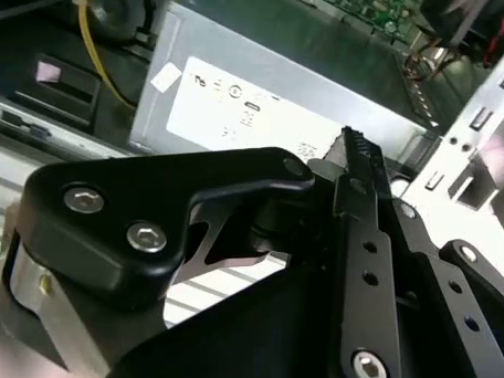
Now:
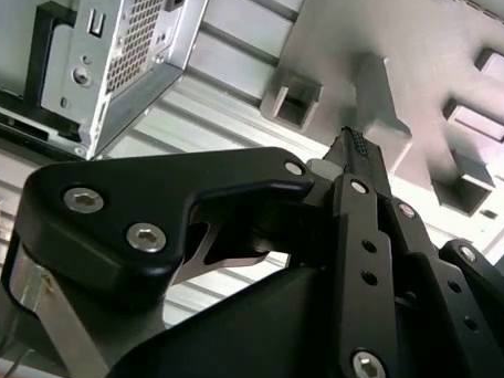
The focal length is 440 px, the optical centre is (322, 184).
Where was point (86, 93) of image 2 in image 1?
hidden
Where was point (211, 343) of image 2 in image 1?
on the gripper
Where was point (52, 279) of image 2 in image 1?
on the gripper
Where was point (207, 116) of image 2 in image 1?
hidden
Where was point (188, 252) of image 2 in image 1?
on the gripper
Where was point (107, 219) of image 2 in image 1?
on the gripper
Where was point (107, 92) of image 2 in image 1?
hidden
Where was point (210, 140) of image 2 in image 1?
hidden
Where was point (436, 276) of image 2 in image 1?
on the gripper
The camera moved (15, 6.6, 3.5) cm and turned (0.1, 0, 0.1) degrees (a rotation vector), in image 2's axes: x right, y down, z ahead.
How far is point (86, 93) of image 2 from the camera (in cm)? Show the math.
Match in image 1: hidden, so can't triangulate
Depth: about 19.9 cm
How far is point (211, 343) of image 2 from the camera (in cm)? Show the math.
Match in image 1: it moves with the camera, so can't triangulate
Depth: about 6.6 cm
